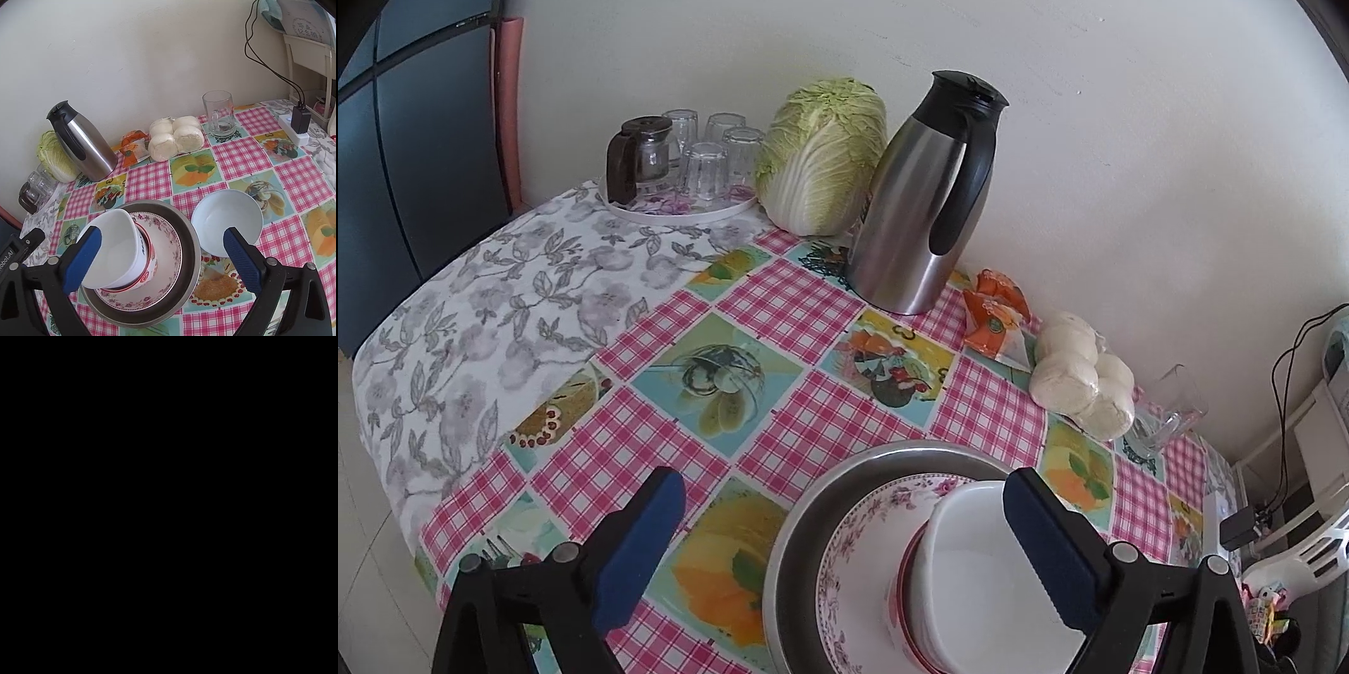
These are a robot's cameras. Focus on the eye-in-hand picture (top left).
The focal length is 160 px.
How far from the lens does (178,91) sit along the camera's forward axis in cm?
51.8

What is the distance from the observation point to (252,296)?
0.540 feet

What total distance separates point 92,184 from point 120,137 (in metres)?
0.23

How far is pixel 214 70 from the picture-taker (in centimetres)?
46.7

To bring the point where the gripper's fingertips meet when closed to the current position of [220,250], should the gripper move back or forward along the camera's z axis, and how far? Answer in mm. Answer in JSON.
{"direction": "forward", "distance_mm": 84}

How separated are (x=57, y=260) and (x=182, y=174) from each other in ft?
1.12

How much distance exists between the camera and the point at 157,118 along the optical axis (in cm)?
58.5

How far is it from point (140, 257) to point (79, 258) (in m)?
0.10

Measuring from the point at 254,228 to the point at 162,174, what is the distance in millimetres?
259

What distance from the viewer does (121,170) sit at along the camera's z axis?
1.590 feet

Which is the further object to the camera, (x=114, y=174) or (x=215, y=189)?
(x=114, y=174)

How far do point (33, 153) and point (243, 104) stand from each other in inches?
39.45

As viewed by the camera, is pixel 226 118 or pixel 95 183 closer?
pixel 226 118

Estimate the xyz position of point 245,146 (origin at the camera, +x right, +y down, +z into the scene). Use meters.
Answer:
(0.202, -0.058, 0.380)

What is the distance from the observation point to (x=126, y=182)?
43.8 cm

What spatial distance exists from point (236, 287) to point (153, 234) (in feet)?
0.59

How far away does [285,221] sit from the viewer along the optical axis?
22.6 centimetres

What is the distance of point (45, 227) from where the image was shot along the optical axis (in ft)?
1.41

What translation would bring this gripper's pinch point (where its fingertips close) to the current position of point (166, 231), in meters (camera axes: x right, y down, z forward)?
(0.002, 0.058, 0.129)

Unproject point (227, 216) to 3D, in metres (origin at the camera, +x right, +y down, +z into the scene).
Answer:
(0.105, 0.083, 0.255)

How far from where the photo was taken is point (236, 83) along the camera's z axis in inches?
19.55

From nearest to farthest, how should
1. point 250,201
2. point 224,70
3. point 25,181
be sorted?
1. point 250,201
2. point 224,70
3. point 25,181

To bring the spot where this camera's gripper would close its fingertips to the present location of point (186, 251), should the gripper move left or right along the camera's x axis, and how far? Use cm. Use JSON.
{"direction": "right", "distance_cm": 3.3}

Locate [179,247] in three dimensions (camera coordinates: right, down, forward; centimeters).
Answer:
(1.9, 11.6, 21.3)

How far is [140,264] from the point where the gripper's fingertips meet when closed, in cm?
7.9

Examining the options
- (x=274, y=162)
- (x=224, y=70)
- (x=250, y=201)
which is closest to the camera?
(x=250, y=201)

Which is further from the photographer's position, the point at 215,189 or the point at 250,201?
the point at 215,189
